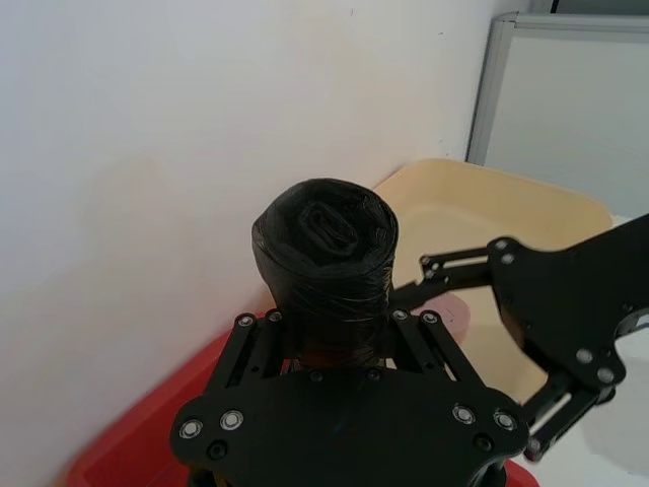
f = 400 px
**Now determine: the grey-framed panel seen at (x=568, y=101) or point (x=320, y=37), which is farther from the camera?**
grey-framed panel seen at (x=568, y=101)

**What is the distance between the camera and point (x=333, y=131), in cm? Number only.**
38.7

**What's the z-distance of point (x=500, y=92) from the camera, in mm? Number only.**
693

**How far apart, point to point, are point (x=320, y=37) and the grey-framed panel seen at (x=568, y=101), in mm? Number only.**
516

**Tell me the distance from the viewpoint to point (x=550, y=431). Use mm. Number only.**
150

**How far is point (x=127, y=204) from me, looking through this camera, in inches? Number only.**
9.0

